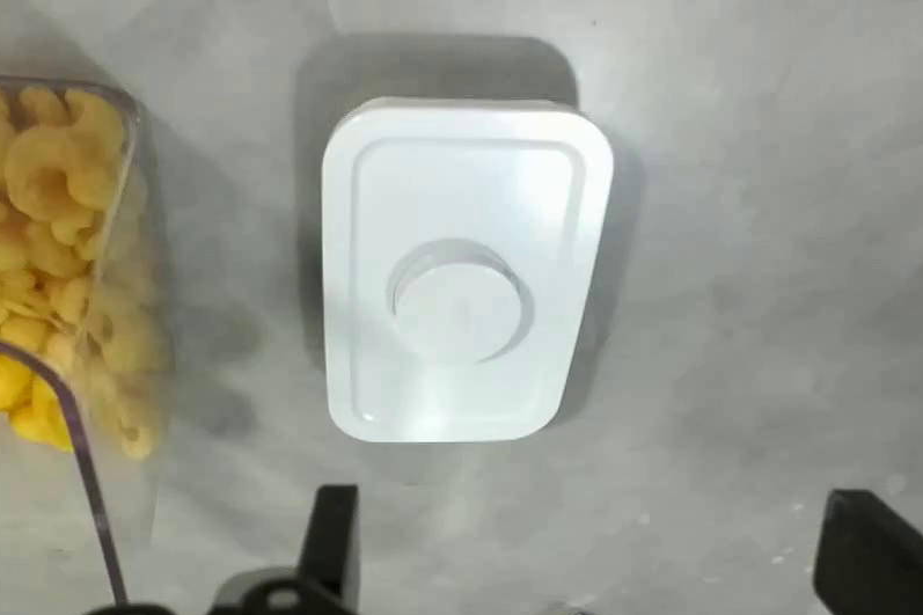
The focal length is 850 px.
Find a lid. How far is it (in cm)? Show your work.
Location: (464, 181)
Opposite edges: (323, 270), (591, 270)
Apparent span = 591 − 323 = 268 px
Actual span ≈ 10.4 cm
Depth = focal length × actual span ÷ apparent span = 850 × 10.4 ÷ 268 = 33.0 cm
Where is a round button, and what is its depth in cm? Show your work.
Location: (460, 308)
Opposite edges: (394, 311), (521, 311)
Apparent span = 521 − 394 = 127 px
Actual span ≈ 5.0 cm
Depth = focal length × actual span ÷ apparent span = 850 × 5.0 ÷ 127 = 33.5 cm
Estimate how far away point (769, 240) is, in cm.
36.7
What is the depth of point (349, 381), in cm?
36.2
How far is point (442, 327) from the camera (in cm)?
33.8
